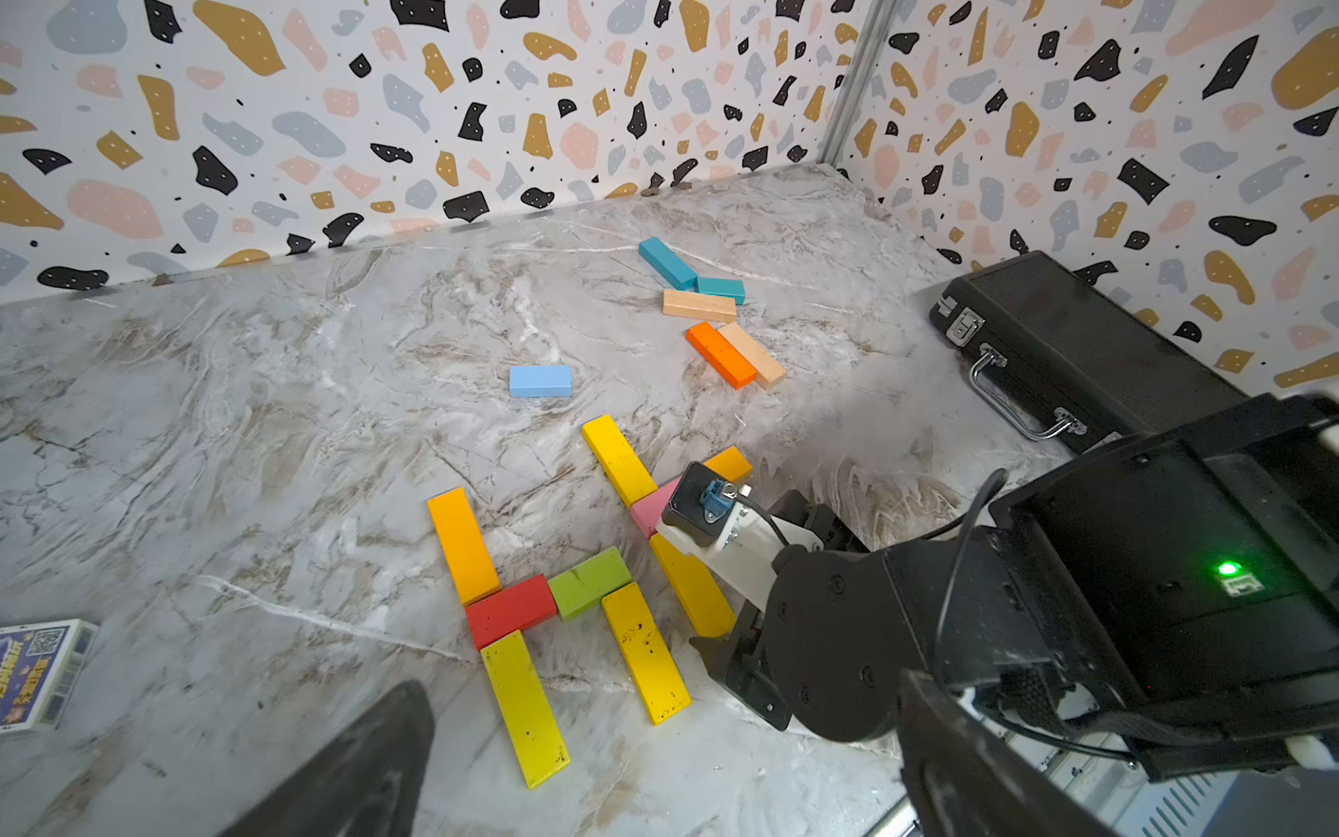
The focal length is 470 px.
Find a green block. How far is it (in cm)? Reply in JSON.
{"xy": [588, 582], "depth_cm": 36.3}
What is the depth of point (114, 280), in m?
0.489
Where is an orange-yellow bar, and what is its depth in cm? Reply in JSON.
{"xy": [462, 544], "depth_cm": 36.7}
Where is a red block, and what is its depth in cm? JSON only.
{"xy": [510, 612], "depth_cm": 34.3}
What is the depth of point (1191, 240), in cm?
54.6
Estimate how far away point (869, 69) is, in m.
0.792
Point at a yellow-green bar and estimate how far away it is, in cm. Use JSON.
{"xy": [525, 706], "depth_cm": 31.3}
